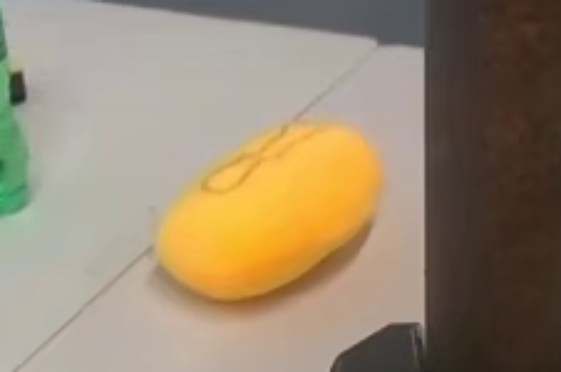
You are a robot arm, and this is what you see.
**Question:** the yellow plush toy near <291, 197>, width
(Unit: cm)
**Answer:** 5.5 cm

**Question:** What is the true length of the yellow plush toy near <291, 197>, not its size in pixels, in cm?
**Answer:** 9.5 cm

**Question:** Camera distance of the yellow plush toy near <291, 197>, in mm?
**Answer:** 368 mm

